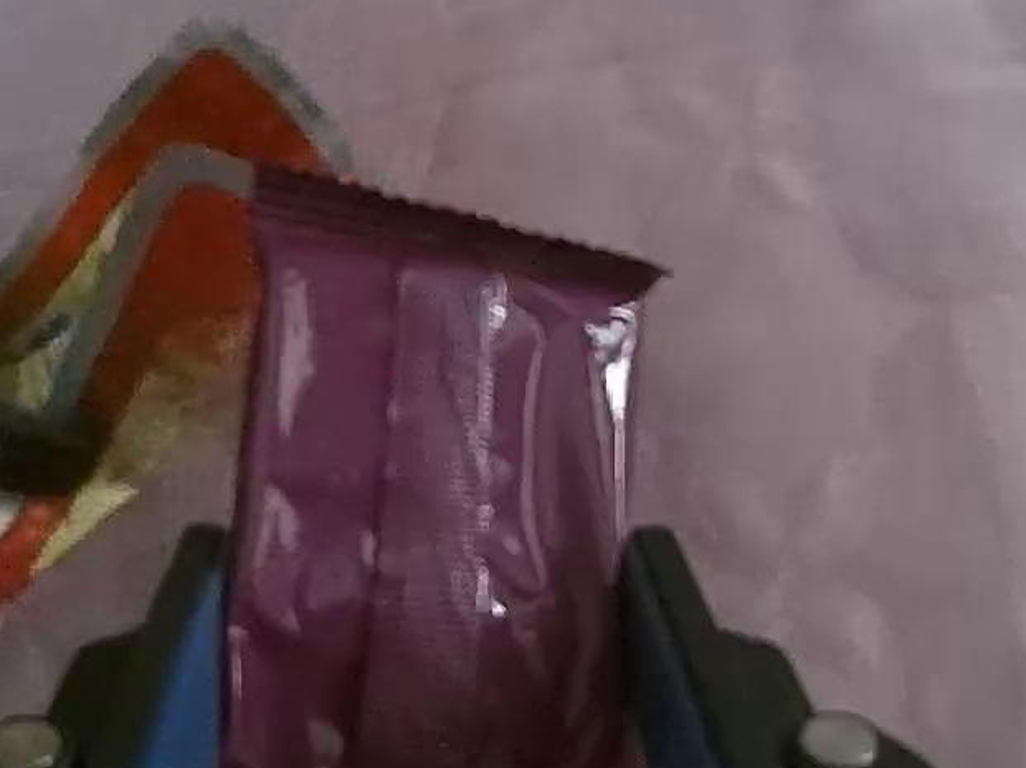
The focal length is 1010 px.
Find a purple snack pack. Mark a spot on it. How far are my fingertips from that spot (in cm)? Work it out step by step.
Where the fingertips would meet: at (436, 569), depth ≈ 12.9 cm
Purple snack pack: at (427, 677), depth ≈ 10.1 cm
Forward = object depth − fingertip depth = 10.1 − 12.9 = -2.8 cm
Right of the fingertips ≈ -0.1 cm
Down from the fingertips ≈ 0.4 cm
Total distance = √(forward² + right² + down²) = √((-2.8)² + (-0.1)² + 0.4²) = 2.8 cm
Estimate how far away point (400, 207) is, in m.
0.122
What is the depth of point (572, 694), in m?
0.102
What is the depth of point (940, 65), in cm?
16.1
